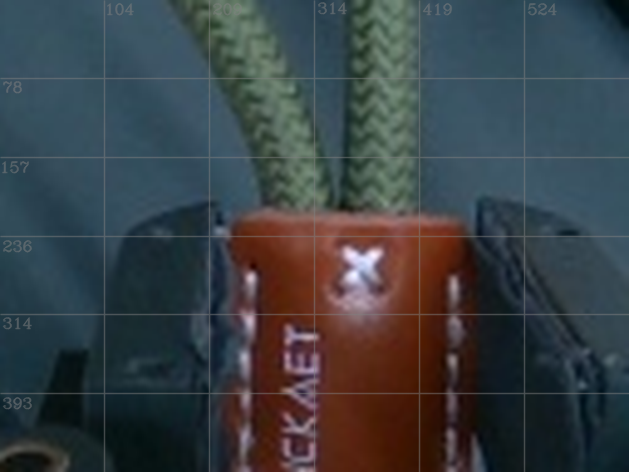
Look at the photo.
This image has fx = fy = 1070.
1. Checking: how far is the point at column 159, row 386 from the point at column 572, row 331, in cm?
3.1 cm
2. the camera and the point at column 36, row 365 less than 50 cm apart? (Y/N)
Y
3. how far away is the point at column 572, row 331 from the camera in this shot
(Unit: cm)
8.0 cm
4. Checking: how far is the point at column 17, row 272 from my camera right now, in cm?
20.3 cm
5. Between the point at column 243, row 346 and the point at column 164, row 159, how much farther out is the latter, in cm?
11.7 cm
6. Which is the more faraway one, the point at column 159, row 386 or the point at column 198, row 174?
the point at column 198, row 174
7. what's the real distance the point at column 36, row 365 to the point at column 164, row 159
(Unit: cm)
4.7 cm
